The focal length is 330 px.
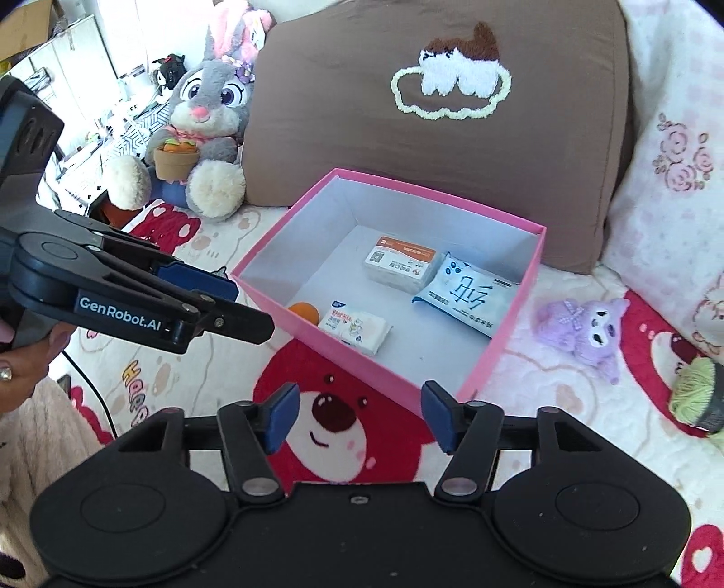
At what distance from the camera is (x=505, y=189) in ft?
1.10

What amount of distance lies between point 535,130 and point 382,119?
19.4 cm

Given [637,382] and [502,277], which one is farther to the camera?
[502,277]

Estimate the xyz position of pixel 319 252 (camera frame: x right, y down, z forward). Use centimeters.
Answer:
(-5.6, -8.6, 47.7)

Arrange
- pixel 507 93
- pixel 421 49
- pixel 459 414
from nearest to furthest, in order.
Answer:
pixel 459 414, pixel 507 93, pixel 421 49

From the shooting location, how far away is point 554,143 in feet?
0.88

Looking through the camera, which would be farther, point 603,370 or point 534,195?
point 534,195

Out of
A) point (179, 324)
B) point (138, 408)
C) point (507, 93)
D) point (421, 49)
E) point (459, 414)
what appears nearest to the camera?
point (459, 414)

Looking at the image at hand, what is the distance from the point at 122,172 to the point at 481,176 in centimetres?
62.5

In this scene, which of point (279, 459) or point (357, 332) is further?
point (357, 332)

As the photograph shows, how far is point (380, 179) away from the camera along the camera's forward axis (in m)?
0.39

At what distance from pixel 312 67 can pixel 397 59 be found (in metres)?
0.16

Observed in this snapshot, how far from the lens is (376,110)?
14.89 inches

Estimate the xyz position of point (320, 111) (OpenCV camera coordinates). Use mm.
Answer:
(-56, -296, 432)

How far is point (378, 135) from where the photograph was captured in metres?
0.40

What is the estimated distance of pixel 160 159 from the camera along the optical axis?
509mm

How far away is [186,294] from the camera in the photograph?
13.7 centimetres

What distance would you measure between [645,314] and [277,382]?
1.559 feet

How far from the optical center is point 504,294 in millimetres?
360

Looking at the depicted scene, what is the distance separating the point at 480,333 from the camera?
365 mm

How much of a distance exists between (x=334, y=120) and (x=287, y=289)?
252mm

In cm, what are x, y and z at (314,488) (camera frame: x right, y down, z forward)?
(-0.8, 3.4, 5.8)
